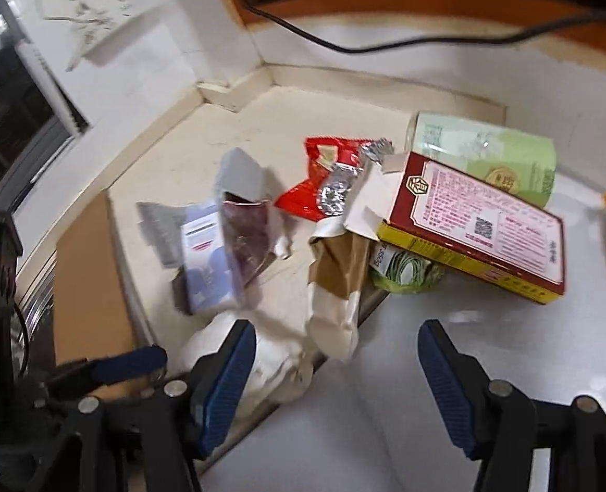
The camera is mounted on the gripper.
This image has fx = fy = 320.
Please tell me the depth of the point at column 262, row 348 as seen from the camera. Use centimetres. 17.3 centimetres from the camera.
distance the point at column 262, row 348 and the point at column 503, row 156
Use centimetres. The distance is about 18.8 centimetres.
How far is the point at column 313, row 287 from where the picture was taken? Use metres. Its depth is about 0.172 metres.
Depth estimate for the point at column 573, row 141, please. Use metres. It's 0.170 metres away.
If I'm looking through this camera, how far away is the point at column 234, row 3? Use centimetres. Estimated at 37.8 centimetres.
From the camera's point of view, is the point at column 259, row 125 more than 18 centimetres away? Yes
